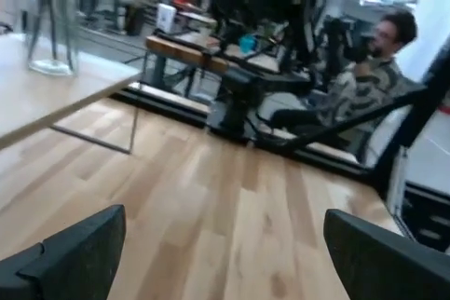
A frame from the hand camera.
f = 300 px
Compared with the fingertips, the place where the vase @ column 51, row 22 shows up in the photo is higher.
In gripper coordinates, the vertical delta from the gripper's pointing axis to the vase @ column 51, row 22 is 10 centimetres up.
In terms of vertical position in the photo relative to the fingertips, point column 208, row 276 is further down.
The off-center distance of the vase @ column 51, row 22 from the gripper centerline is 18 centimetres to the left.
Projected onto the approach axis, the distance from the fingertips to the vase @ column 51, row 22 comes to 27 centimetres.
